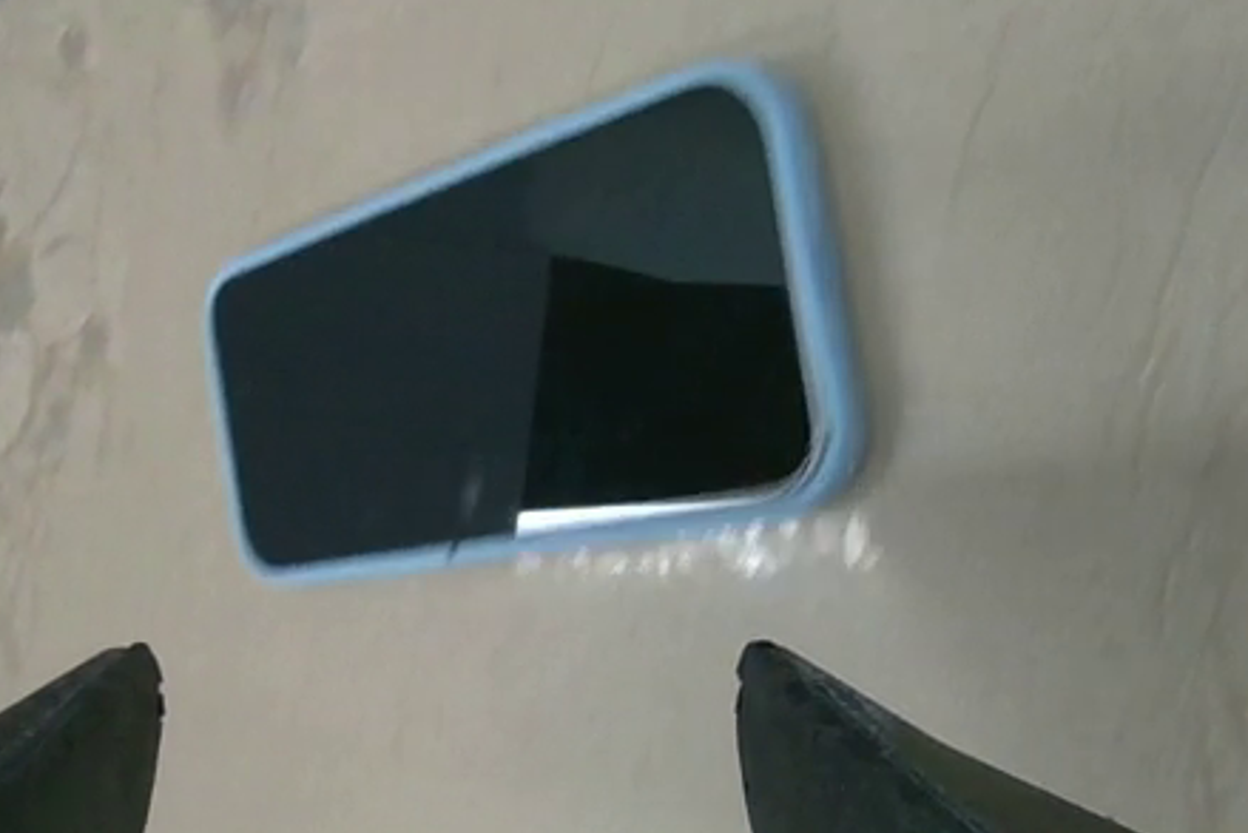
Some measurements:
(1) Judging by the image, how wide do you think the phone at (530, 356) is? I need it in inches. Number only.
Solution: 3.0
